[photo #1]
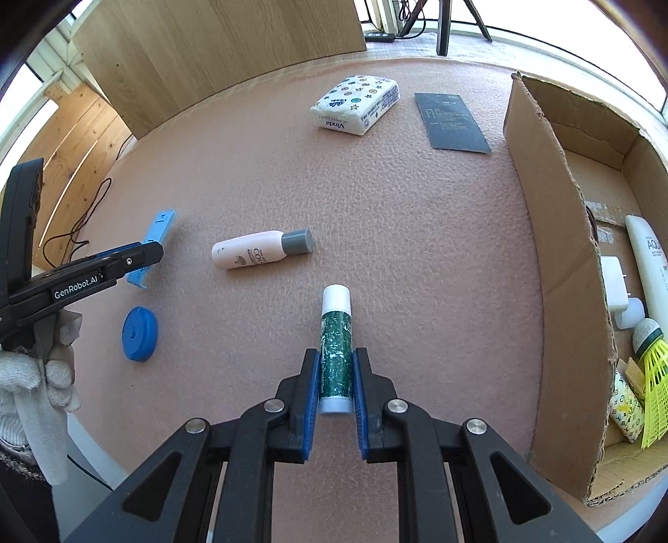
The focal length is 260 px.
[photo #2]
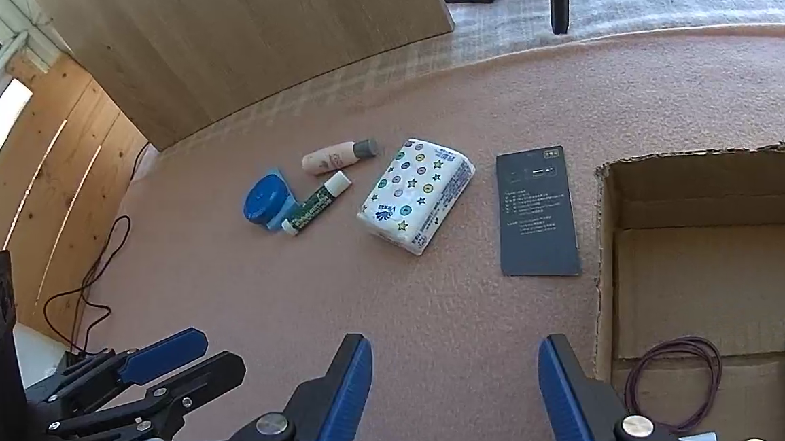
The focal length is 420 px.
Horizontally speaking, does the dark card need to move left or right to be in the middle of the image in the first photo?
Left
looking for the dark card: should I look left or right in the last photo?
Right
